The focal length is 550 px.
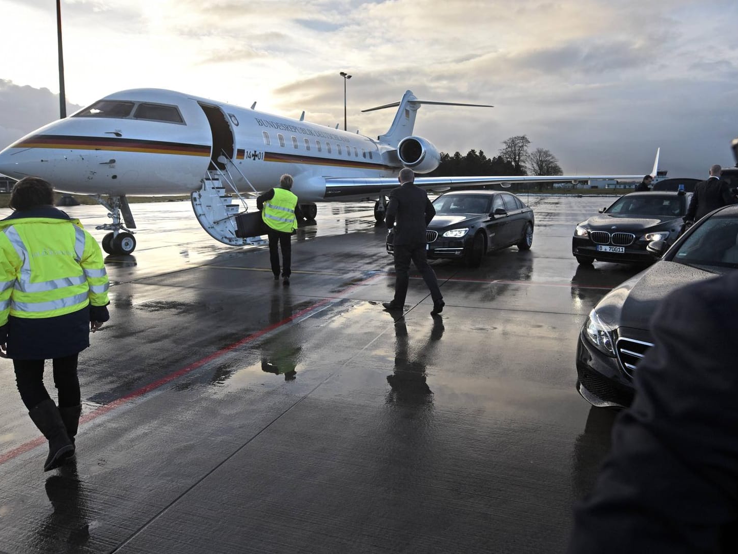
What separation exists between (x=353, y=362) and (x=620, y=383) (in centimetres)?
242

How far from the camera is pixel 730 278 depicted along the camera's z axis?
849mm

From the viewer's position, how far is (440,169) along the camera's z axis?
78.8 meters

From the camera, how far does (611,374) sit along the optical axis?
3776 millimetres

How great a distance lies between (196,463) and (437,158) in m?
22.9

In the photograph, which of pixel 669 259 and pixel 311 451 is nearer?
pixel 311 451

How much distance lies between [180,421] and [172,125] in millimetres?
10253

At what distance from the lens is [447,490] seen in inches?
123

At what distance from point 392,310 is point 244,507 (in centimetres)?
460

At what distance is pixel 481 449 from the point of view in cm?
360

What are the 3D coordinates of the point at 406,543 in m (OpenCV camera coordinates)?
(0.18, 1.27, 2.66)

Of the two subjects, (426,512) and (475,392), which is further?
(475,392)

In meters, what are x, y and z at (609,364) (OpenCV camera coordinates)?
(1.63, 0.60, 3.82)

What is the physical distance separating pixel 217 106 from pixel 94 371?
11.0m

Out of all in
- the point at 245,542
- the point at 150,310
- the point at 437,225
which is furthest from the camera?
the point at 437,225

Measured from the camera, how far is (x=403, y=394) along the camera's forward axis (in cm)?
452

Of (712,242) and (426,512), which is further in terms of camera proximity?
(712,242)

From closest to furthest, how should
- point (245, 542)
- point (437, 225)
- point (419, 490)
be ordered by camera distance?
1. point (245, 542)
2. point (419, 490)
3. point (437, 225)

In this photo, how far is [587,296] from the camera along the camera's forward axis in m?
8.34

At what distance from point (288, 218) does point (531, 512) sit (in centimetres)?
712

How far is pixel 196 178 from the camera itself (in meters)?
13.3

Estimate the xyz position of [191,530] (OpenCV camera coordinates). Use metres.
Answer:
(-0.89, 1.26, 2.75)

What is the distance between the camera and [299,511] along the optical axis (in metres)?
2.89
